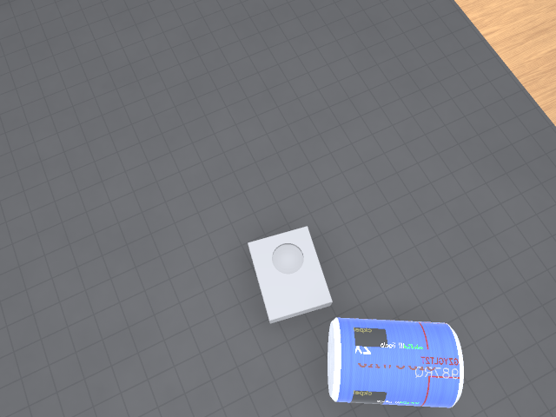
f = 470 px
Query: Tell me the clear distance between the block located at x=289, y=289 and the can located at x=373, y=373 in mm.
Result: 18 millimeters
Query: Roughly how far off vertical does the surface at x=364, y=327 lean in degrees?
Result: 44°
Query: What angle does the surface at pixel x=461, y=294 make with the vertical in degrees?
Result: 90°
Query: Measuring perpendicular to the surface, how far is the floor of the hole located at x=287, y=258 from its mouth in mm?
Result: 5 millimeters
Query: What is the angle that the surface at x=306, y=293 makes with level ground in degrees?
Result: 0°
